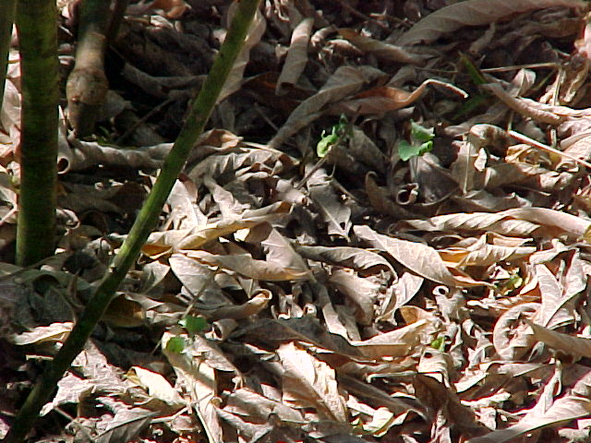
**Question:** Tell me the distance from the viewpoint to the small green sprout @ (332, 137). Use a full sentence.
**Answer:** The small green sprout @ (332, 137) lies at roughly 110.8 cm from the camera.

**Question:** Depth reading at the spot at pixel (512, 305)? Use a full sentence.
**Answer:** Relative to the camera, the spot at pixel (512, 305) sits at a depth of 105.1 cm.

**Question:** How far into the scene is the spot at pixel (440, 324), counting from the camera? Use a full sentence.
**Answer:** The z-distance from the camera to the spot at pixel (440, 324) is 103.0 cm.

